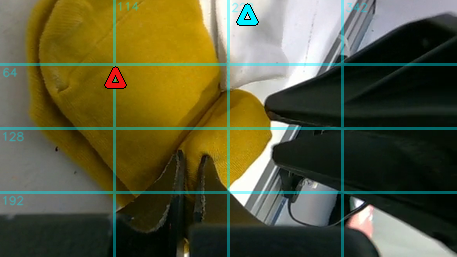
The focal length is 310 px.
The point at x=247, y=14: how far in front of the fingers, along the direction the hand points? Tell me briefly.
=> The point at x=247, y=14: 8.4 cm.
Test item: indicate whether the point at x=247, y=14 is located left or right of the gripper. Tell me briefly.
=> Going by the photo, right.
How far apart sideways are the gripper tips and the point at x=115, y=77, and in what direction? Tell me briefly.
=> 2.8 cm to the left or so.
